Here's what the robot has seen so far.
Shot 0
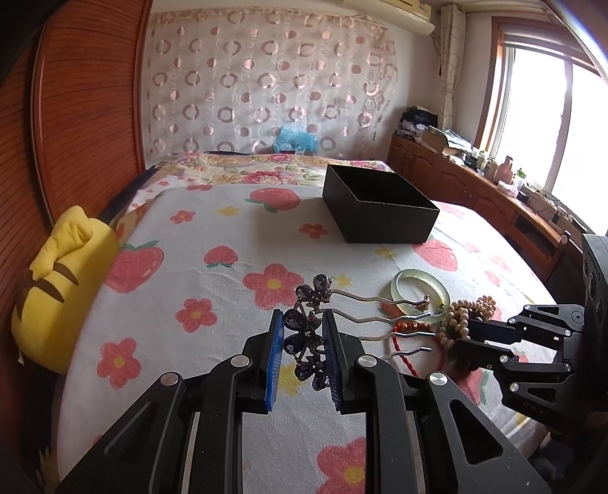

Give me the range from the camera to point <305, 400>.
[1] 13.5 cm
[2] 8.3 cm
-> [1] 13.5 cm
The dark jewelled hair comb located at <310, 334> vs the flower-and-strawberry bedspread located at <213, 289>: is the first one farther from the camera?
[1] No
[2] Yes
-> [1] No
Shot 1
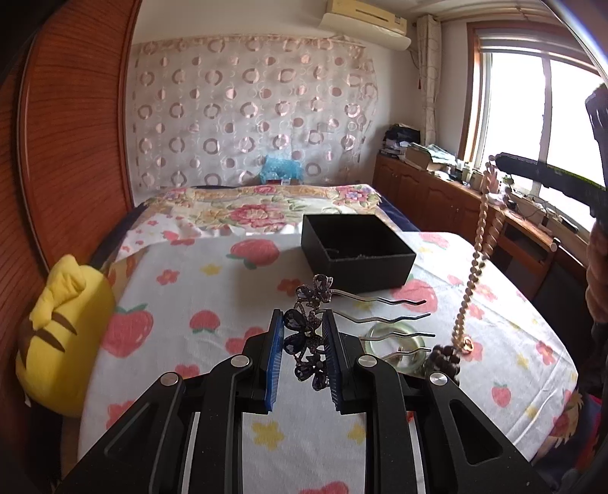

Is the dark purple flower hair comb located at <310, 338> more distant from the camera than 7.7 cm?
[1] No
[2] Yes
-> [2] Yes
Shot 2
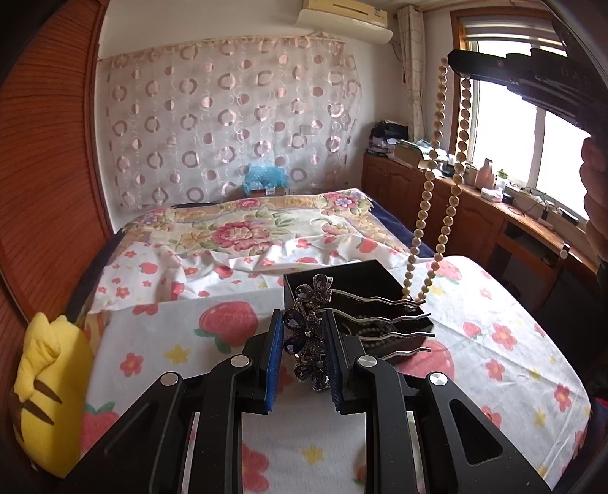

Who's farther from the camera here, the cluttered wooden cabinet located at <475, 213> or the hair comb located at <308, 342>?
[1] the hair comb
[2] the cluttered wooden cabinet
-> [2] the cluttered wooden cabinet
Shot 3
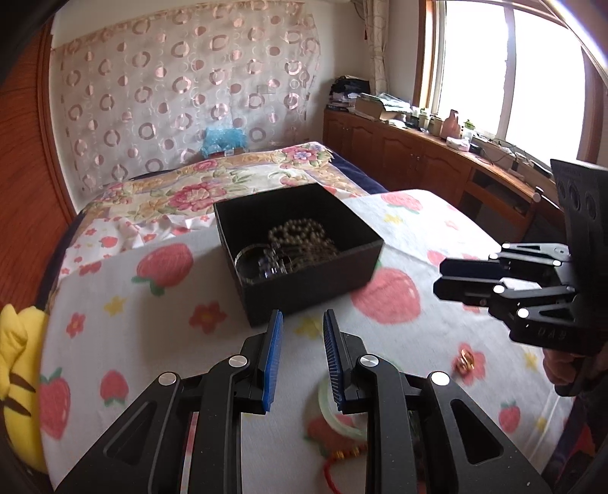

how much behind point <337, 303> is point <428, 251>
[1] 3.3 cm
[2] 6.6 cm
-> [2] 6.6 cm
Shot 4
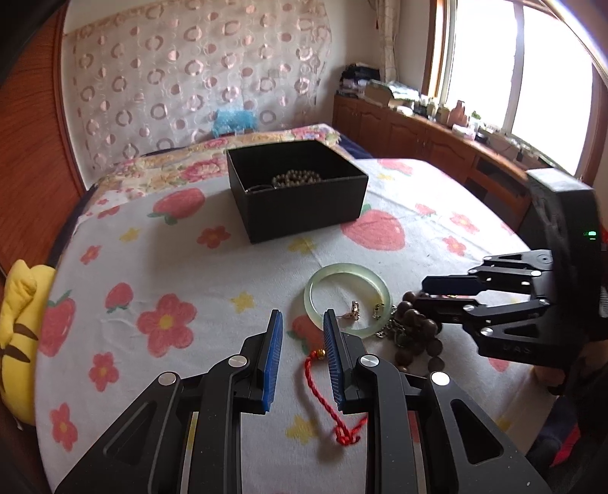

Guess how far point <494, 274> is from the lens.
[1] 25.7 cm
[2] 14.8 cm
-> [2] 14.8 cm
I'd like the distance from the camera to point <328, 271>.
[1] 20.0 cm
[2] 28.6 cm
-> [1] 20.0 cm
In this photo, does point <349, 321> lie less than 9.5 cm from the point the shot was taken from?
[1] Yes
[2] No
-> [2] No
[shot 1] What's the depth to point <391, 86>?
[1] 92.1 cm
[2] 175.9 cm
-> [2] 175.9 cm
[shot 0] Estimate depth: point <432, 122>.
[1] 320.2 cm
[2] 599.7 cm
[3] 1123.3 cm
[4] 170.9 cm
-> [4] 170.9 cm
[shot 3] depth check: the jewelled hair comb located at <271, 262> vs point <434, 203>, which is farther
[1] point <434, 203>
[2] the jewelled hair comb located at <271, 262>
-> [1] point <434, 203>
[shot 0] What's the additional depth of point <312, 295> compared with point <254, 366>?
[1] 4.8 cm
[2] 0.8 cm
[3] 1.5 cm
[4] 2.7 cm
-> [1] 4.8 cm
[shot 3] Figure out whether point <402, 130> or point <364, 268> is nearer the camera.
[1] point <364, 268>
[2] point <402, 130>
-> [1] point <364, 268>
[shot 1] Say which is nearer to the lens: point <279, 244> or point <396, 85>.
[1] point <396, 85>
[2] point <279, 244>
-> [2] point <279, 244>
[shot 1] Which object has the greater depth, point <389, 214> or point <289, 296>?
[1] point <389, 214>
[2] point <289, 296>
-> [1] point <389, 214>
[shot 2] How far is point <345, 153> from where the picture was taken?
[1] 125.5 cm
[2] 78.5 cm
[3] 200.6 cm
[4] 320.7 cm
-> [3] 200.6 cm
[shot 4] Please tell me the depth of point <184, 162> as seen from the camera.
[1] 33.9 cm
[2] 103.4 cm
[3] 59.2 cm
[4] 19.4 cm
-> [2] 103.4 cm
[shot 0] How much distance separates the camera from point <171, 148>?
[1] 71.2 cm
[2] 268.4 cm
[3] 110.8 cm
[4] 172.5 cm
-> [4] 172.5 cm
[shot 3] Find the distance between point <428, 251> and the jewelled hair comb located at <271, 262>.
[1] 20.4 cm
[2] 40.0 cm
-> [1] 20.4 cm
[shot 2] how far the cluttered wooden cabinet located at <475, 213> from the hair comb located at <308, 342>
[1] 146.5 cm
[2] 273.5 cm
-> [1] 146.5 cm
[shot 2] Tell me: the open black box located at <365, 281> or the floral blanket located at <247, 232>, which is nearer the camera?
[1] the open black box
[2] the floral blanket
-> [1] the open black box
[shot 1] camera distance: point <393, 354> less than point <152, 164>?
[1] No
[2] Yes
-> [2] Yes
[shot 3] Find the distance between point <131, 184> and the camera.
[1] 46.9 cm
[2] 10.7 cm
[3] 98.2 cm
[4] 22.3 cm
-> [3] 98.2 cm
